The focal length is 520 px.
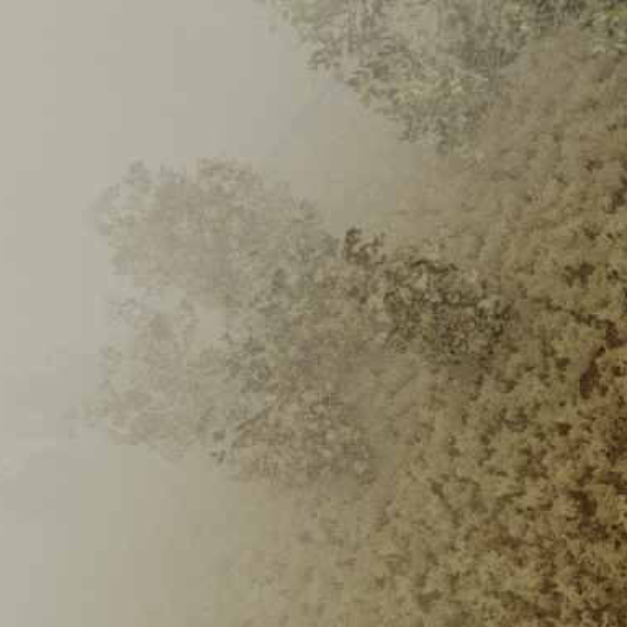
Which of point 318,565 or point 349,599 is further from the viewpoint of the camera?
point 318,565

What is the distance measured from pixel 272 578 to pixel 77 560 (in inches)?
688

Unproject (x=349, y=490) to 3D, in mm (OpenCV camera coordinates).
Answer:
(960, 4406, 12799)

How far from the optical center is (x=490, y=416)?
10245mm

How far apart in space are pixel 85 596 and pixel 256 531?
43.8 feet

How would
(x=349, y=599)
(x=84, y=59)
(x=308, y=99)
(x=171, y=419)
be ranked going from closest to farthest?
1. (x=349, y=599)
2. (x=171, y=419)
3. (x=308, y=99)
4. (x=84, y=59)

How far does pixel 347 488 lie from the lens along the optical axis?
13.0 m

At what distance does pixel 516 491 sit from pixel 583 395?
2.21m

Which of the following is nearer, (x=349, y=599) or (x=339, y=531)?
(x=349, y=599)

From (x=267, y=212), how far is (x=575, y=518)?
17.0 meters

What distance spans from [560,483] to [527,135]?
1005cm

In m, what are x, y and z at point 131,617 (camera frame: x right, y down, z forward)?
(-6.34, 10.98, 19.54)

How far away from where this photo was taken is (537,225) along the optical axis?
40.3 feet

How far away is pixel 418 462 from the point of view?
11.4 meters

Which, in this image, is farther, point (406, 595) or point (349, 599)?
point (349, 599)

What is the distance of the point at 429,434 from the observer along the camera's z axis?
38.8 feet

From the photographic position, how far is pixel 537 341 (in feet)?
32.8

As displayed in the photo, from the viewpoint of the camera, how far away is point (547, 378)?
31.0ft

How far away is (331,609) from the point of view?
11.3 meters

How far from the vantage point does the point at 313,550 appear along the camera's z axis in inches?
493

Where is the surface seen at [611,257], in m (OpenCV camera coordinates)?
(5.77, -1.08, 9.39)

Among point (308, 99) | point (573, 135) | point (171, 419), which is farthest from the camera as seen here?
point (308, 99)

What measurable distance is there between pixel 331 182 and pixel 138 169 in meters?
11.2
